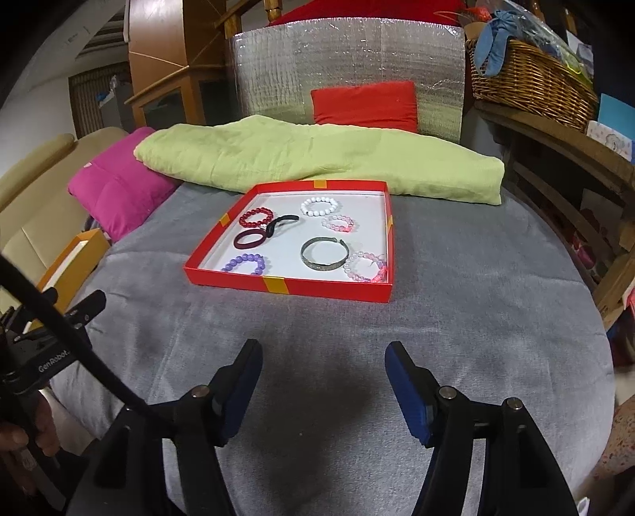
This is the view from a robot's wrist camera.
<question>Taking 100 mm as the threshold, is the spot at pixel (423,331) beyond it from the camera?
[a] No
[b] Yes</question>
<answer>b</answer>
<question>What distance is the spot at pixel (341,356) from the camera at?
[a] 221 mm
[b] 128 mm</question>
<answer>a</answer>
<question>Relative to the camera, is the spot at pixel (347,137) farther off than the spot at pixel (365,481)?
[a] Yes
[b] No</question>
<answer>a</answer>
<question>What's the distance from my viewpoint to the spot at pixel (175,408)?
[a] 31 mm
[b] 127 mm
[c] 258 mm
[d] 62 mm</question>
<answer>d</answer>
